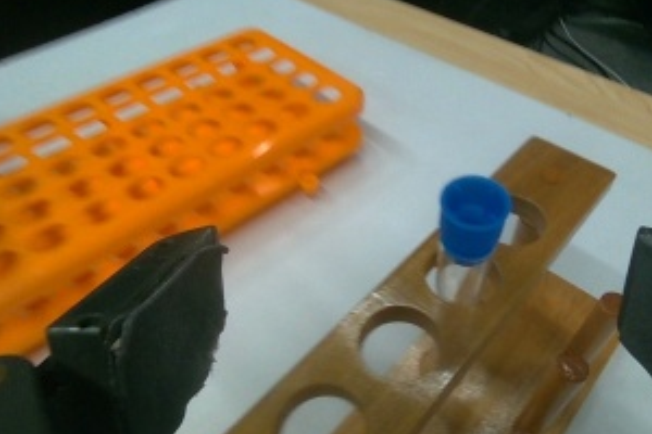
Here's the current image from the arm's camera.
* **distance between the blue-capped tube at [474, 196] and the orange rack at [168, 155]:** 19 centimetres
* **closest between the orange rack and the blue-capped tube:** The blue-capped tube
